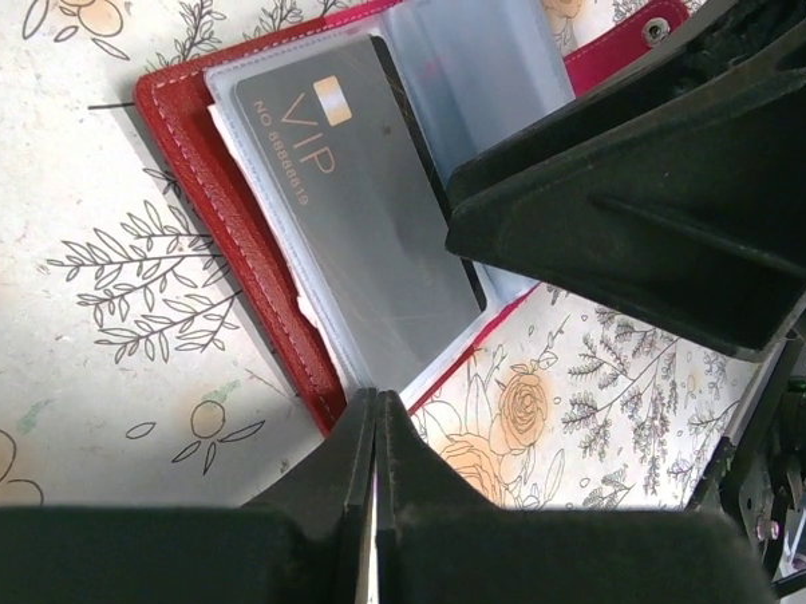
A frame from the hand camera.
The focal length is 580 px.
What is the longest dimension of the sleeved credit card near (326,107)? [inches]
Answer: Approx. 3.4 inches
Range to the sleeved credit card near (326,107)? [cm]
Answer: Approx. 14.2 centimeters
